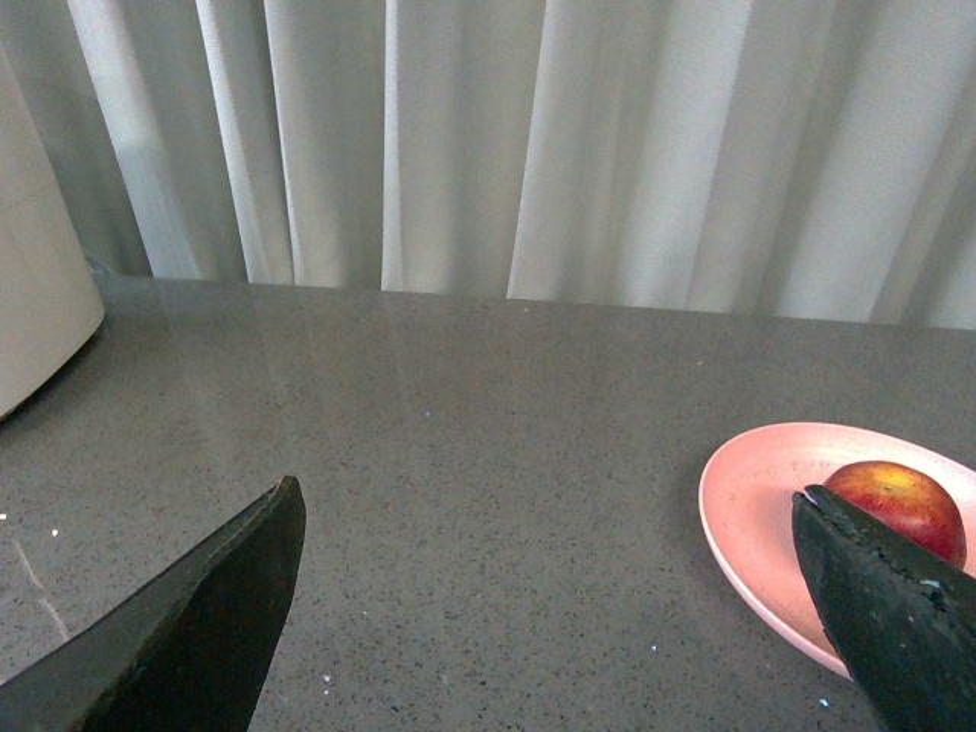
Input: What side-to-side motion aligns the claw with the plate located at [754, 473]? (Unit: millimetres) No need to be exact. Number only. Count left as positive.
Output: -192
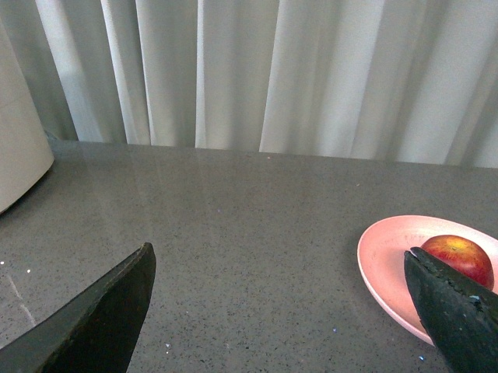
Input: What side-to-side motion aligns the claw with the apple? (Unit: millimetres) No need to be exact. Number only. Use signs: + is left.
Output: -231
